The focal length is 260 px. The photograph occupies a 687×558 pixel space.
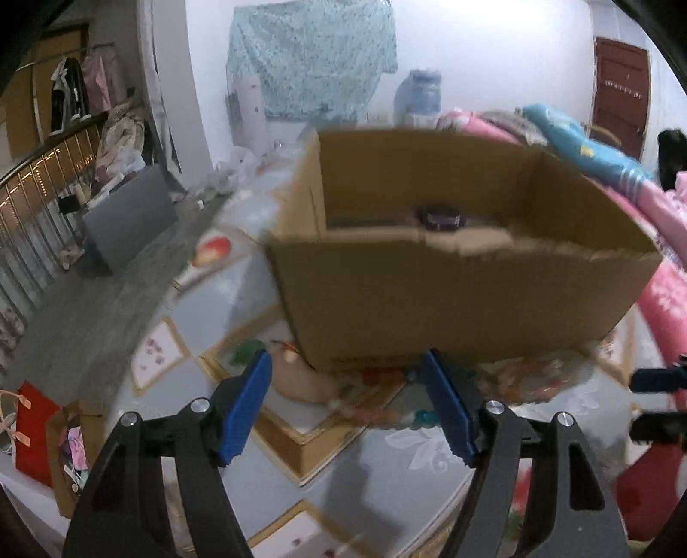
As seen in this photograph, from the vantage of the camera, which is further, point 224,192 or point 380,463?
point 224,192

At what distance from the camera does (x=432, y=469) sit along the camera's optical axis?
0.127 metres

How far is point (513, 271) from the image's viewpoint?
0.326ft

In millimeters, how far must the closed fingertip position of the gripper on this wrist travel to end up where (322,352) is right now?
30

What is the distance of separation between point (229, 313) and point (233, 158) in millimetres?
1838

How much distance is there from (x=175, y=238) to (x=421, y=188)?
55.63 inches

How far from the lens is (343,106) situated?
1735 mm

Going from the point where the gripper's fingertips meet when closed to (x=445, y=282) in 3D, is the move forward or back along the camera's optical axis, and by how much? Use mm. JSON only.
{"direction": "back", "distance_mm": 22}

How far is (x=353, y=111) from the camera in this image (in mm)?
1765

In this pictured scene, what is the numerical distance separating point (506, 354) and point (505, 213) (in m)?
0.235

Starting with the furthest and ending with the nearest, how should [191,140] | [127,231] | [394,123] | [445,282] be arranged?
[394,123] → [191,140] → [127,231] → [445,282]

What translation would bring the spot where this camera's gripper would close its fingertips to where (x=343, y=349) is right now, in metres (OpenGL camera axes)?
(0.000, 0.000, -0.023)

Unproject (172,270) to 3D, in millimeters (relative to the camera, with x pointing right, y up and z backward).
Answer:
(-805, 92, -1054)

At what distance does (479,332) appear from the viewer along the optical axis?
138 millimetres

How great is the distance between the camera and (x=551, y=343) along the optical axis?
15.3 cm

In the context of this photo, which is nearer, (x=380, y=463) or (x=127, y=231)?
(x=380, y=463)

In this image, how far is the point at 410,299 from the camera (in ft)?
0.387

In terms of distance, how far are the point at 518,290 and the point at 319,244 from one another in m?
0.097

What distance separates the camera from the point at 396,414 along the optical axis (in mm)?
156

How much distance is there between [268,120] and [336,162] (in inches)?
80.52

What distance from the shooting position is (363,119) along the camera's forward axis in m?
1.813

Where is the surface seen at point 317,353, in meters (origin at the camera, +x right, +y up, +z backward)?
(-0.016, -0.040, -0.159)

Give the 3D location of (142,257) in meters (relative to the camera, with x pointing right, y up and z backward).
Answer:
(-1.120, 0.179, -1.155)

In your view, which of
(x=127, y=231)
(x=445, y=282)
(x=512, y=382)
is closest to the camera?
(x=445, y=282)

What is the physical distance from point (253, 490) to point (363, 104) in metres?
2.270

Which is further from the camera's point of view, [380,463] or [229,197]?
[229,197]

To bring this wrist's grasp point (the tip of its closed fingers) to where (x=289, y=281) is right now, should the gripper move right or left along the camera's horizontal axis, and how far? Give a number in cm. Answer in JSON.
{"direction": "left", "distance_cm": 2.3}
